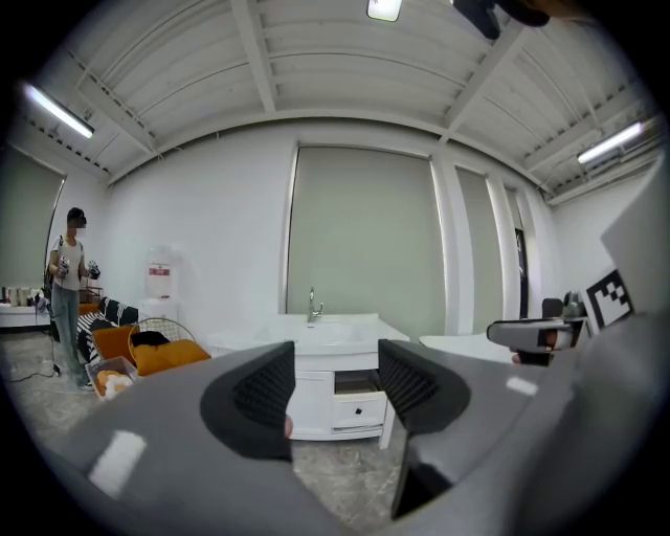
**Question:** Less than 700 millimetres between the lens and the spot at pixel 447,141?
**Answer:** no

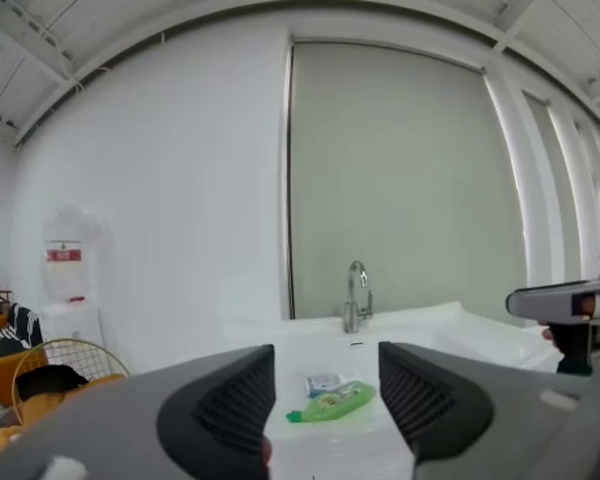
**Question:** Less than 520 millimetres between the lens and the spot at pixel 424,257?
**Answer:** no

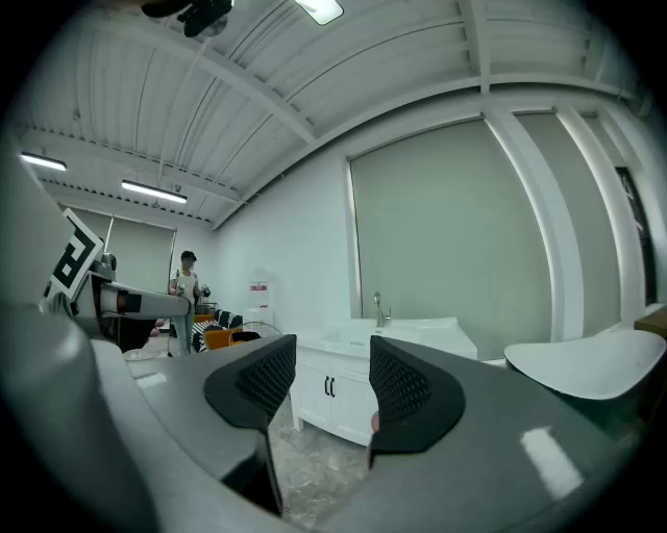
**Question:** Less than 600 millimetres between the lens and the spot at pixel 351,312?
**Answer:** no

